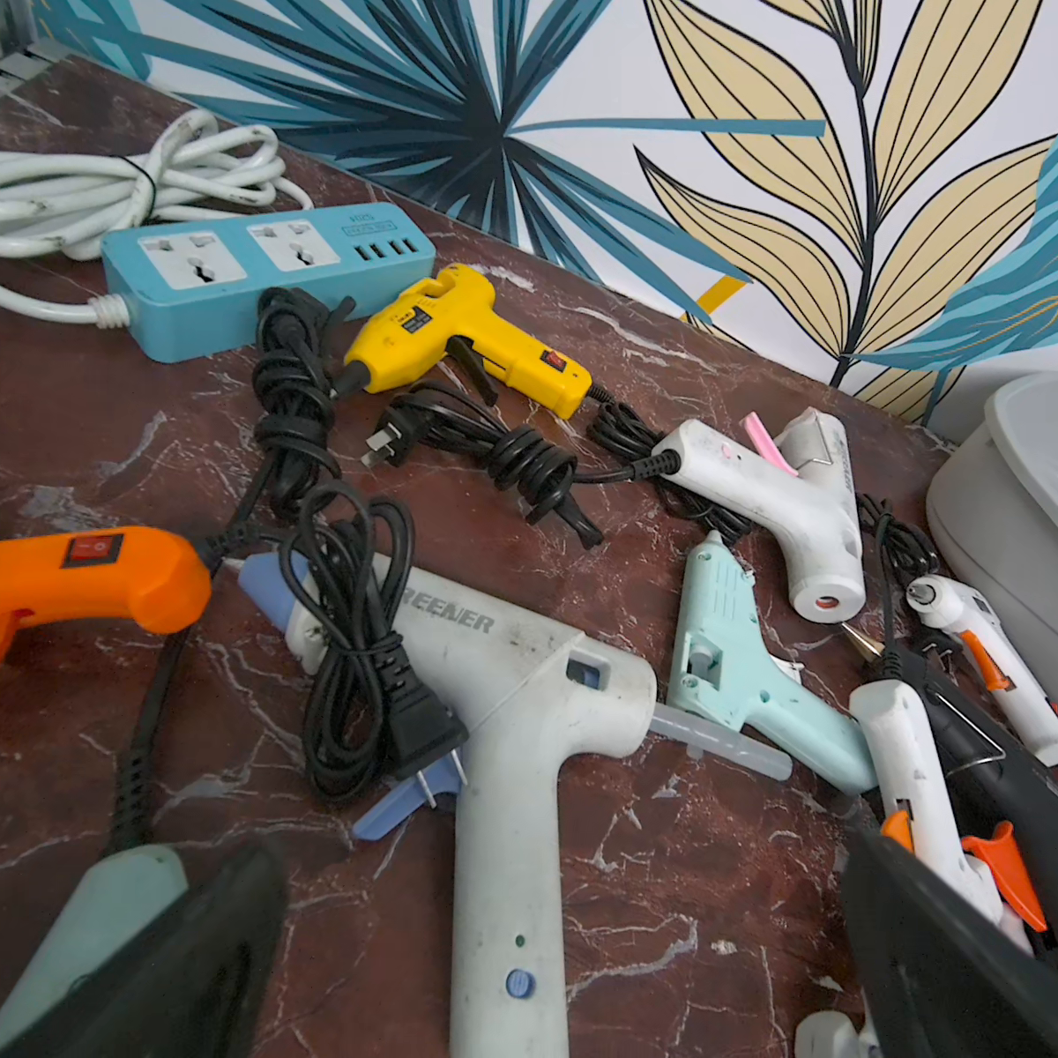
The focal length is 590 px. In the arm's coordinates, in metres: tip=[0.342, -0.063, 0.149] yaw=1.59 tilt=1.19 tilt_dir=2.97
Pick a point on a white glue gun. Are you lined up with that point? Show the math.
White glue gun: pixel (949, 604)
Going straight down, the gripper lands at: (387, 948)
Gap right in the image ≈ 0.293 m
Gap up in the image ≈ 0.166 m
Image right, in the arm's axes = (cos(yaw), sin(yaw)) = (cos(1.59), sin(1.59)) = (-0.019, 1.000)
Image up, in the arm's axes = (-sin(yaw), cos(yaw)) = (-1.000, -0.019)
Move = gap right * image right + gap up * image up = 0.293 * (-0.019, 1.000) + 0.166 * (-1.000, -0.019) = (-0.172, 0.290) m
Goal = tip + move = (0.342, -0.063) + (-0.172, 0.290) = (0.170, 0.227) m
Distance to move = sqrt((-0.172)^2 + 0.290^2) = 0.337 m
Lined up (within 0.02 m)? 0.337 >= 0.02, so no
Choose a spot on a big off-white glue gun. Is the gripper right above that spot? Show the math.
Big off-white glue gun: pixel (550, 696)
Going straight down, the gripper lands at: (387, 948)
Gap right in the image ≈ 0.038 m
Gap up in the image ≈ 0.071 m
Image right, in the arm's axes = (cos(yaw), sin(yaw)) = (cos(1.59), sin(1.59)) = (-0.019, 1.000)
Image up, in the arm's axes = (-sin(yaw), cos(yaw)) = (-1.000, -0.019)
Move = gap right * image right + gap up * image up = 0.038 * (-0.019, 1.000) + 0.071 * (-1.000, -0.019) = (-0.072, 0.037) m
Goal = tip + move = (0.342, -0.063) + (-0.072, 0.037) = (0.270, -0.026) m
Distance to move = sqrt((-0.072)^2 + 0.037^2) = 0.081 m
Lined up (within 0.02 m)? 0.081 >= 0.02, so no
